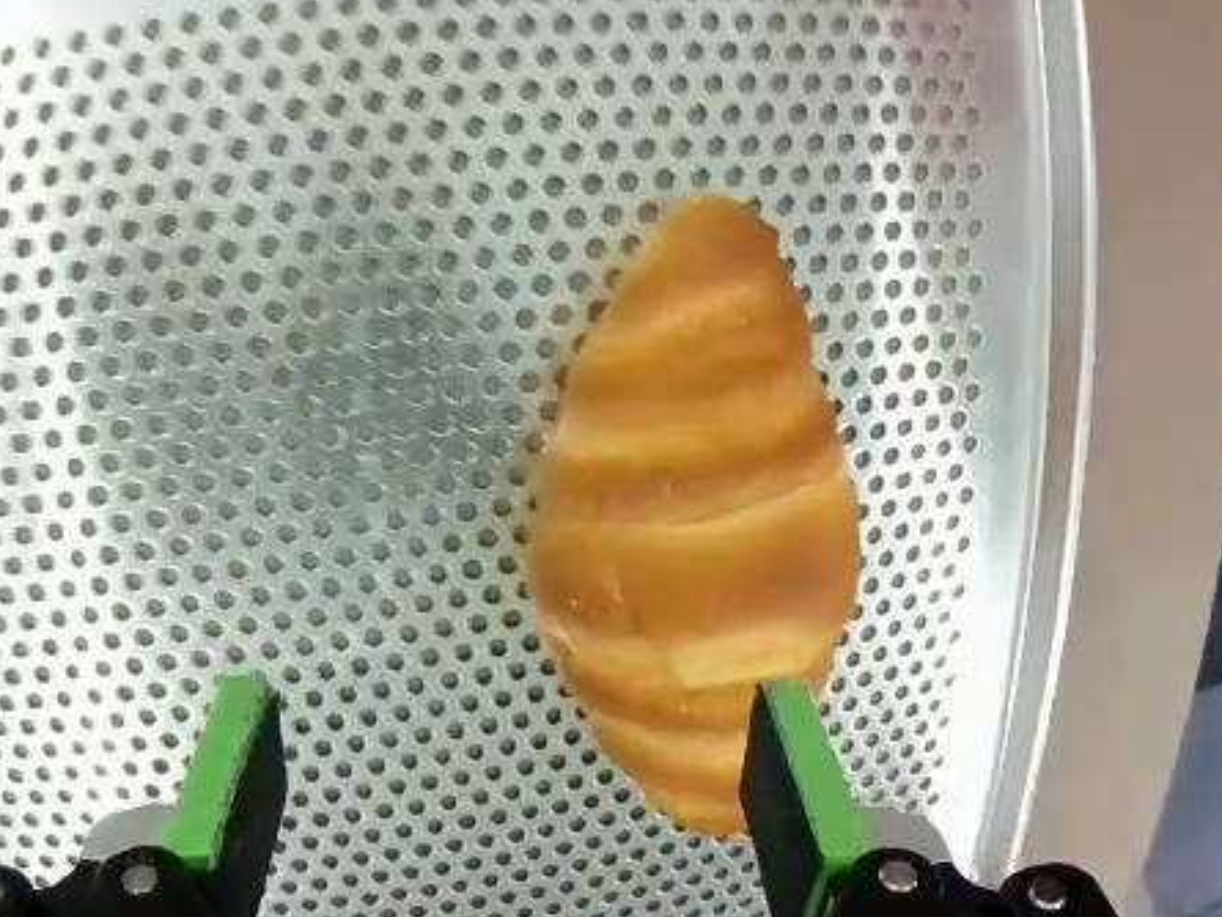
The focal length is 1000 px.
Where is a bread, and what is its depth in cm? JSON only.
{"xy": [693, 561], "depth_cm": 18.4}
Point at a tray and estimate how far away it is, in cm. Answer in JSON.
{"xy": [119, 267], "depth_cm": 20.0}
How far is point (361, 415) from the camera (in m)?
0.21
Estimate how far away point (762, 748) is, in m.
0.13
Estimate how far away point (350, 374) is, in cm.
21.1
